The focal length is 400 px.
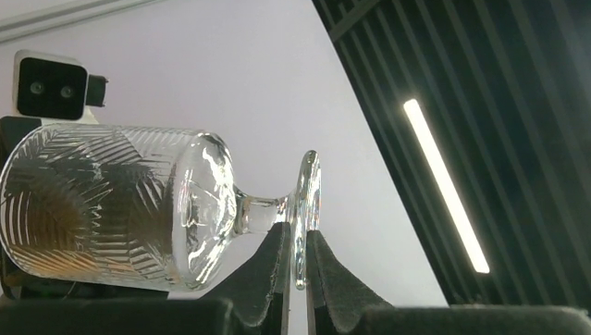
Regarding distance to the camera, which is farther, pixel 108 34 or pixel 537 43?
pixel 537 43

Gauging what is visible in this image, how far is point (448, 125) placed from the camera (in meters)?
2.633

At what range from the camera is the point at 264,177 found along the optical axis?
878mm

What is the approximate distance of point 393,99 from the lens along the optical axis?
298.0 centimetres

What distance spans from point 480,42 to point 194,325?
2.552 meters

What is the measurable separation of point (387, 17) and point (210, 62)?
2198 millimetres

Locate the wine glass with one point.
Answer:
(113, 209)

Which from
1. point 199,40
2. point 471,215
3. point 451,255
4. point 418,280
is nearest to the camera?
point 199,40

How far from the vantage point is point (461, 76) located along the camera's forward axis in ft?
7.918

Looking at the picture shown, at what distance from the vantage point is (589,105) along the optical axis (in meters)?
1.888

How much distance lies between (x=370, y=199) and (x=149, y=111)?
0.540 meters

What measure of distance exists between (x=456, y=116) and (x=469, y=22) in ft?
1.884

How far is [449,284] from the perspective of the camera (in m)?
3.077

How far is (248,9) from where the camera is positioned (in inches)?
35.97

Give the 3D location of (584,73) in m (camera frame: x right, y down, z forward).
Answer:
(1.361, -0.440, 1.864)

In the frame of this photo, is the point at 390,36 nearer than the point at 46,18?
No

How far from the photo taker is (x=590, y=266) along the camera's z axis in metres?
2.107

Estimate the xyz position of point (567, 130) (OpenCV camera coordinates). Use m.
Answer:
(1.384, -0.185, 2.009)
